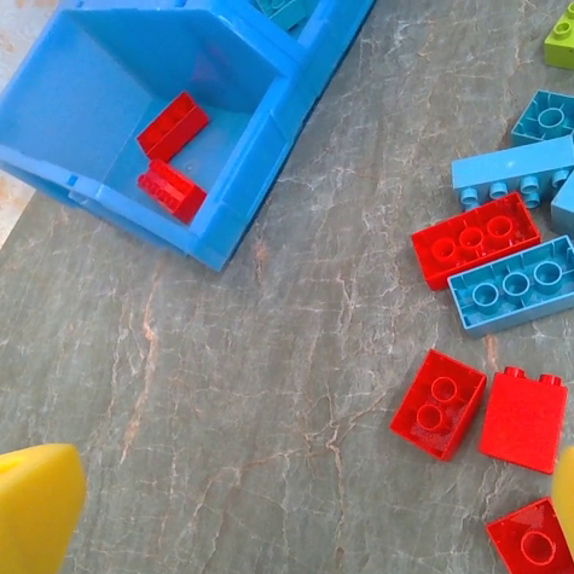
Question: If this photo were rotated 90 degrees clockwise, would the red lego at x=433, y=417 end up nearer the bottom or top?
Options: top | bottom
Answer: bottom

Question: Which side edge of the image is the light blue brick at x=543, y=280 not nearer to than the red lego at x=433, y=417, left or right?
Options: left | right
Answer: left

Question: If the photo is rotated 90 degrees clockwise, which ends up farther right: the red lego at x=433, y=417 or the light blue brick at x=543, y=280?
Options: the red lego | the light blue brick
Answer: the light blue brick

